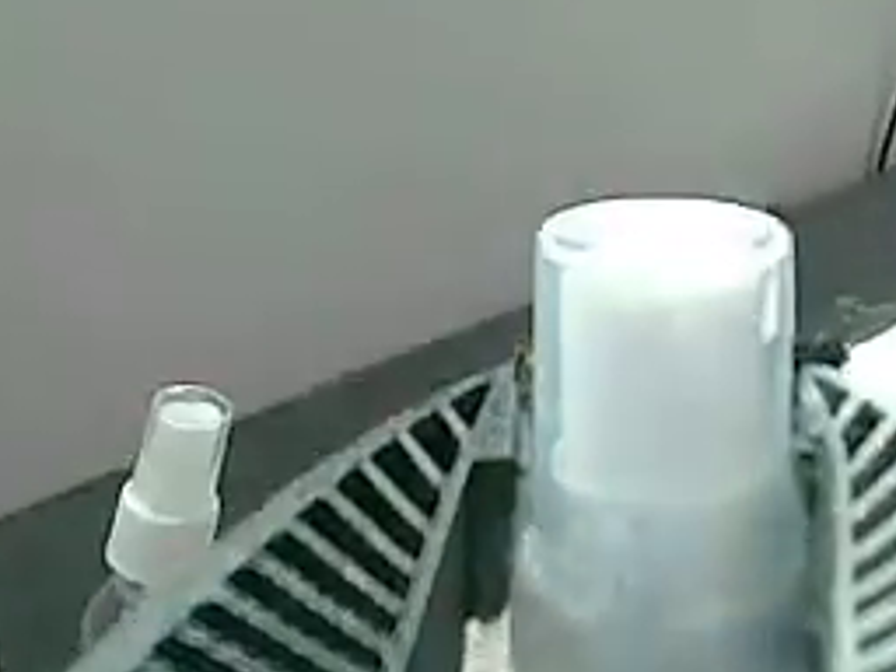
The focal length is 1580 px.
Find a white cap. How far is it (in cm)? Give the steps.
Pixel: (166, 505)
Endpoints: (132, 476), (219, 501)
Apparent size = √((219 - 132)² + (501 - 476)²) = 91 px
True size ≈ 2.0 cm
Depth = focal length × true size / apparent size = 1580 × 2.0 / 91 = 34.7 cm
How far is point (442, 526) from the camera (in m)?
0.114
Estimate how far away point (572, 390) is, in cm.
11.8
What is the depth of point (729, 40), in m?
0.664
